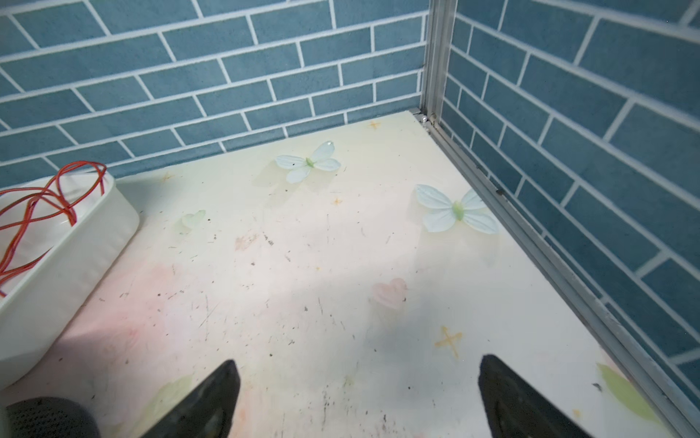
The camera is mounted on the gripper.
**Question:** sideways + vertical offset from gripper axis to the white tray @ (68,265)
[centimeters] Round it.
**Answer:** It's 30 centimeters left and 6 centimeters down.

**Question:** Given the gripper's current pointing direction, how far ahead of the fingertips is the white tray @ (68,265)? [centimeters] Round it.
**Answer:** Around 16 centimeters to go.

